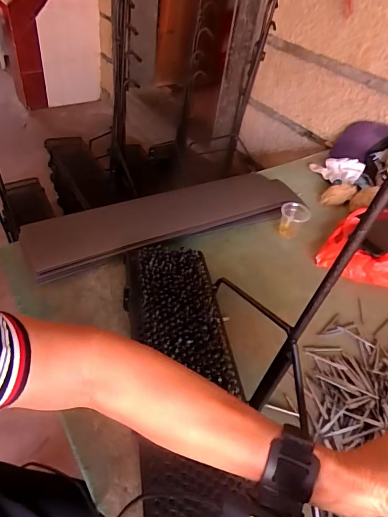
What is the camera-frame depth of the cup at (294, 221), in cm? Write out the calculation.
Edge pixels: (290, 202), (290, 237)
True size across the view ≈ 8.1 cm
Size in the image = 237 - 202 = 35 px
Focal length ≈ 370 px
Distance = focal length · true size / size in the image = 370 · 8.1 / 35 = 85.6 cm
